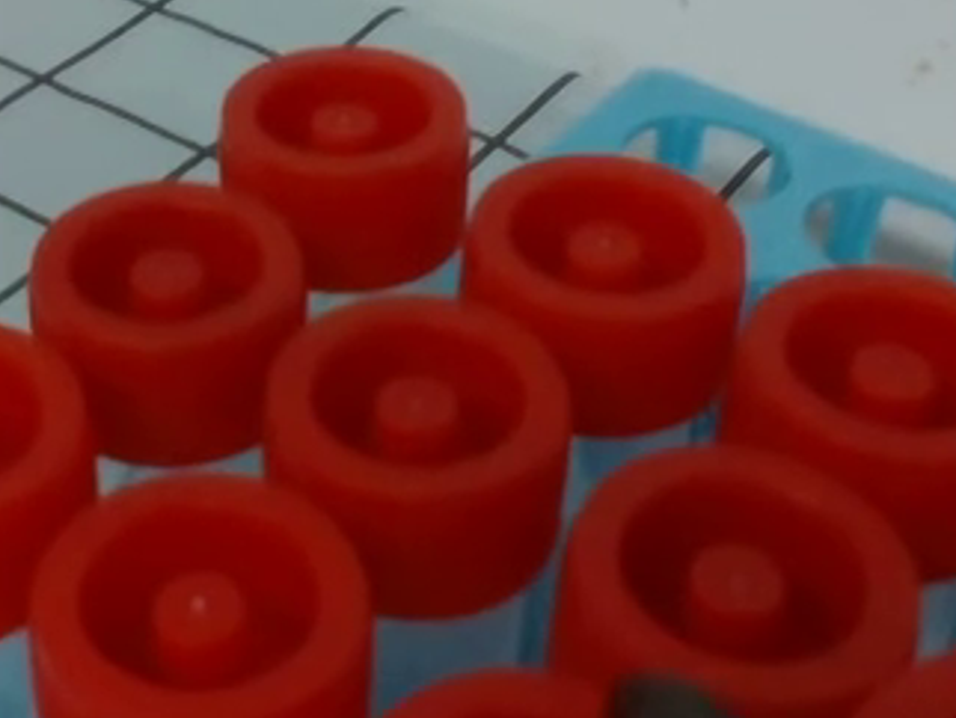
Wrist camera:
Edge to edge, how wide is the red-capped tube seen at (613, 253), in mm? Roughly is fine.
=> Approx. 25 mm.
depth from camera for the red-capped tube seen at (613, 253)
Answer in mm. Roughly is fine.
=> Approx. 173 mm.
